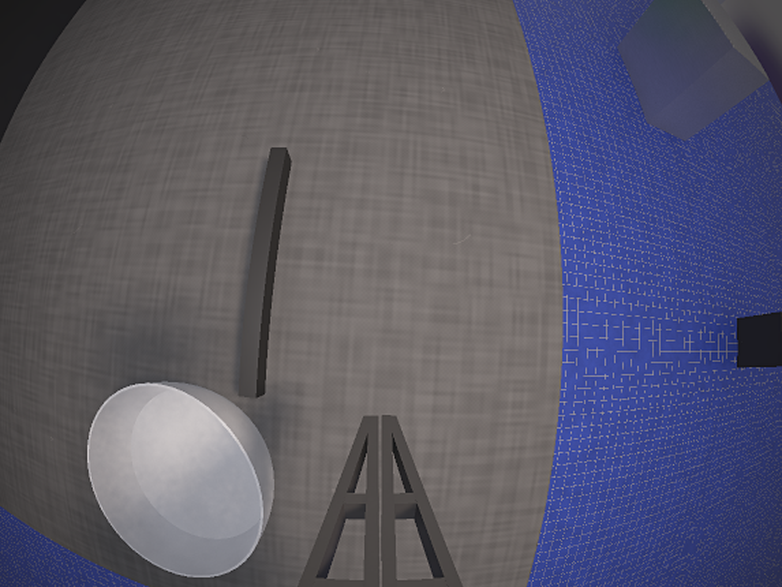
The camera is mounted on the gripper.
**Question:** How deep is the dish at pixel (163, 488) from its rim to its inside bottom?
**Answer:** Around 4.1 centimetres.

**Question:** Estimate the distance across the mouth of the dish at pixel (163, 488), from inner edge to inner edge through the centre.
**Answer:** Around 11.3 centimetres.

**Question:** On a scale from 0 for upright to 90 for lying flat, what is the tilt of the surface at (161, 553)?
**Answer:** Around 2 degrees.

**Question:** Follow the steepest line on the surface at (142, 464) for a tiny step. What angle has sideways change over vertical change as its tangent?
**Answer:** Around 90 degrees.

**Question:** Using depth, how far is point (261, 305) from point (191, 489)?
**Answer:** Around 13.1 centimetres.

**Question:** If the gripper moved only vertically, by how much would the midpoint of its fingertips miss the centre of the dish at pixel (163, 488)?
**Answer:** Around 12.5 centimetres.

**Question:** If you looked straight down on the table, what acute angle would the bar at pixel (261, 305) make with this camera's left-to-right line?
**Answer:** Around 87 degrees.

